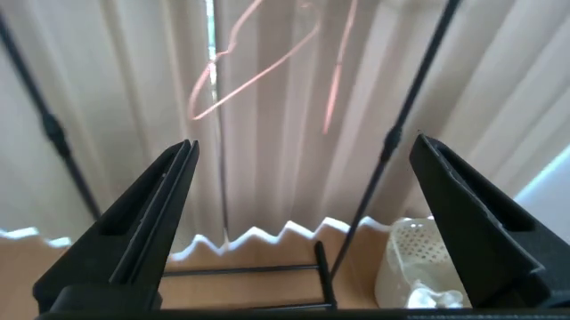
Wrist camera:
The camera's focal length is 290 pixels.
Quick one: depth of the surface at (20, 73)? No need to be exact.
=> 49 centimeters
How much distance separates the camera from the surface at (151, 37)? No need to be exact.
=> 72 centimeters
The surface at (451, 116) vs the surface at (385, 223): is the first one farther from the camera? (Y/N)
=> N
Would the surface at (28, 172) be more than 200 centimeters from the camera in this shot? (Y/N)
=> N
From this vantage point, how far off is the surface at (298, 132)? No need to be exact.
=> 102 centimeters
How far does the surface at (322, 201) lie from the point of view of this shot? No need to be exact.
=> 128 centimeters
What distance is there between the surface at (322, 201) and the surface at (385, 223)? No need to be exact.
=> 41 centimeters
